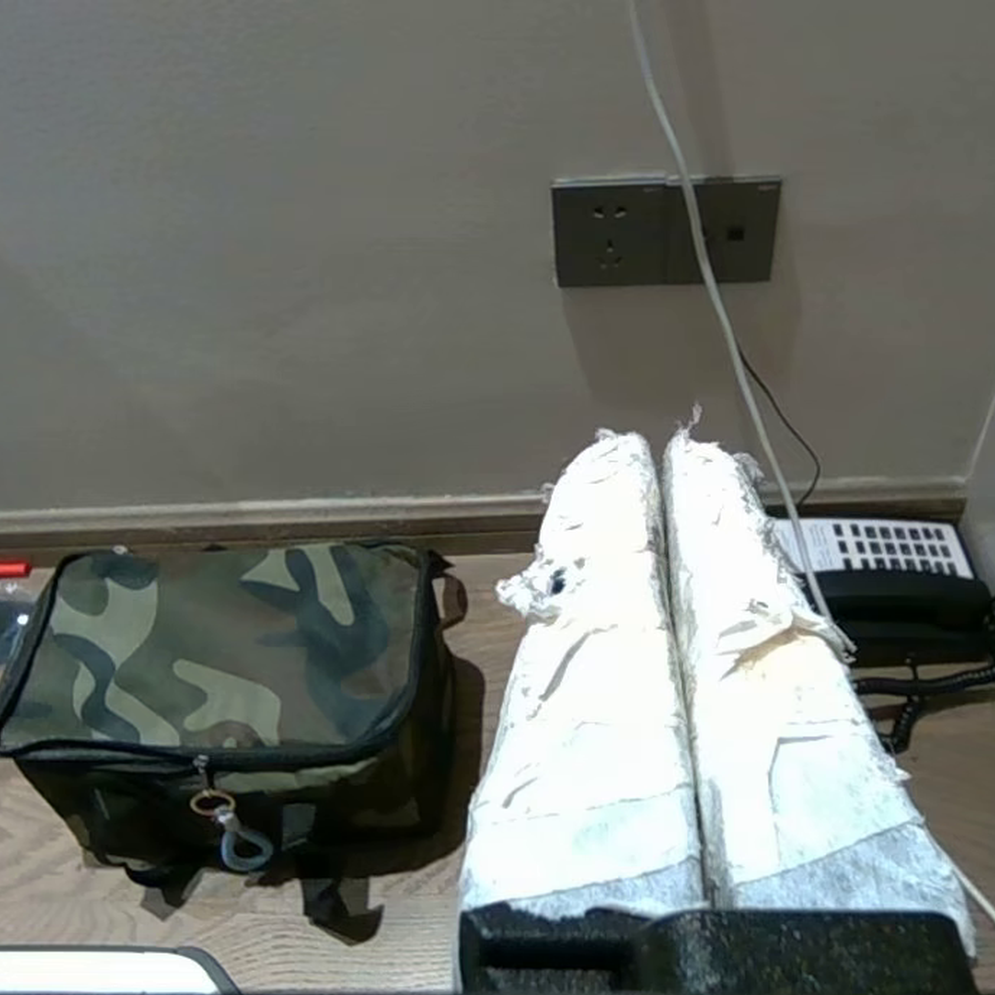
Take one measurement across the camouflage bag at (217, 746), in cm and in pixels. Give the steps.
Real size ≈ 25.0 cm
Edge pixels: (214, 859), (223, 547)
Size in the image = √((223 − 214)² + (859 − 547)²) = 312 px
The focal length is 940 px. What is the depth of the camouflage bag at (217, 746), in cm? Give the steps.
Distance = focal length × real size ÷ size in the image = 940 × 25.0 ÷ 312 = 75.3 cm
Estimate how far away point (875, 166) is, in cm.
70.9
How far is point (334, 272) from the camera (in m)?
0.769
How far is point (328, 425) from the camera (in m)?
0.892
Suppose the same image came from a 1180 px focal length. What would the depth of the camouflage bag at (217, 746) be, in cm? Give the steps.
Distance = focal length × real size ÷ size in the image = 1180 × 25.0 ÷ 312 = 94.6 cm
